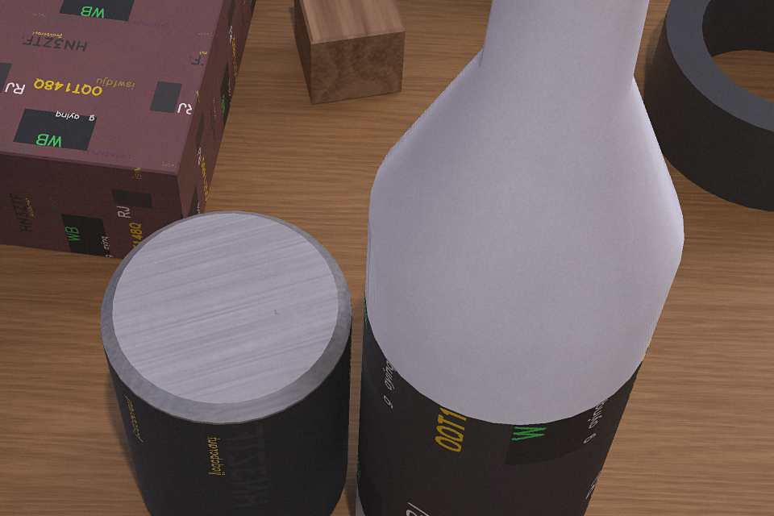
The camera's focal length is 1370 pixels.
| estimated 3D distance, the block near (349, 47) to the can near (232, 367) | 21.3 cm |
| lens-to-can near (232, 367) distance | 39.1 cm |
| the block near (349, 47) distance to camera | 56.6 cm |
